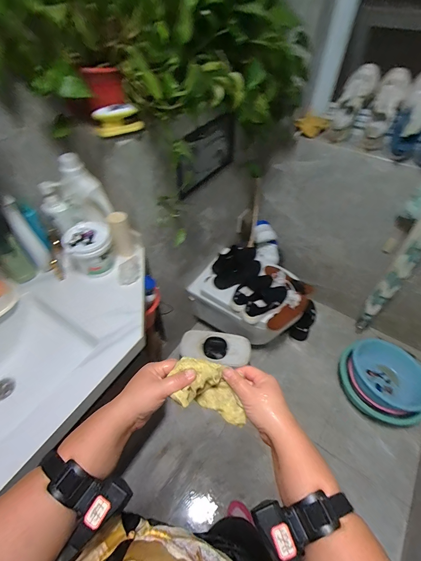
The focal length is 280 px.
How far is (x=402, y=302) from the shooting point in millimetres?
1422

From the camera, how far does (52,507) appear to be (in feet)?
1.015

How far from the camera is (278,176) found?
1400 millimetres

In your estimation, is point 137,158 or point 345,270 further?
point 345,270

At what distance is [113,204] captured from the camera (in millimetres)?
852

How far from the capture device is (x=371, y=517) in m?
1.109

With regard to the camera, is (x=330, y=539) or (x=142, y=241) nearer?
(x=330, y=539)

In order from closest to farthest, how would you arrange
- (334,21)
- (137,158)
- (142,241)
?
(137,158)
(142,241)
(334,21)

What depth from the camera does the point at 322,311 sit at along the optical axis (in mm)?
1685

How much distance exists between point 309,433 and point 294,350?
41.7 centimetres

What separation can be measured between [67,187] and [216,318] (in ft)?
3.779

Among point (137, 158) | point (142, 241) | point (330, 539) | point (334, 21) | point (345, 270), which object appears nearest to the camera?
point (330, 539)

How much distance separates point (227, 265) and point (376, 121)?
2.645 feet

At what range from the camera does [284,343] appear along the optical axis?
5.201ft

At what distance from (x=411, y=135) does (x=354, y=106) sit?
23.7 cm

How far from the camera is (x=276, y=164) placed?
4.434 ft

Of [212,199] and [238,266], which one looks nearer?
[212,199]

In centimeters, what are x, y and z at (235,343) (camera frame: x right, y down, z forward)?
(11.5, 28.5, 128.3)

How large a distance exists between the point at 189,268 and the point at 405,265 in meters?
0.936

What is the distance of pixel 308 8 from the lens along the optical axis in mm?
988

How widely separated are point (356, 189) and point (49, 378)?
142.3cm

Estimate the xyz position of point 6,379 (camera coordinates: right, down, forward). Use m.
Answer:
(-0.562, 0.273, 0.777)

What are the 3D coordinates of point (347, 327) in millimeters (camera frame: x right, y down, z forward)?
(788, 267, 1617)
